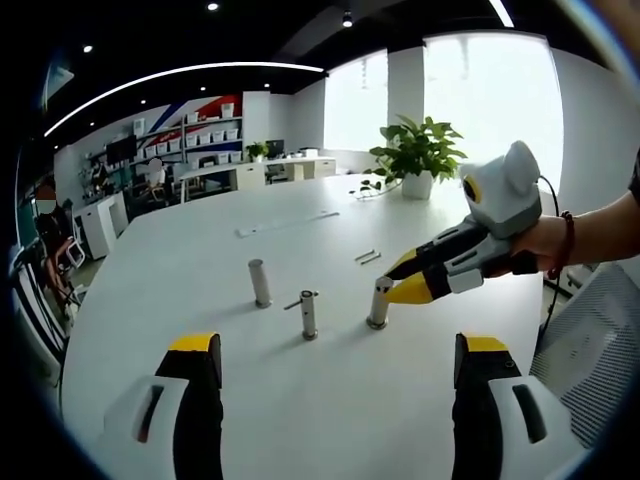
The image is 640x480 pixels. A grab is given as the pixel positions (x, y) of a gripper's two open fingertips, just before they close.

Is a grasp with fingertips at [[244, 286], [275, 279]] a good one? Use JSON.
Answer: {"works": true}

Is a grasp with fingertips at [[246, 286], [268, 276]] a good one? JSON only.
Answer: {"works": true}

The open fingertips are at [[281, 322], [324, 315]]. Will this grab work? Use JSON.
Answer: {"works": true}

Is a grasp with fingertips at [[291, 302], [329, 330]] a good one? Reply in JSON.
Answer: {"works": true}

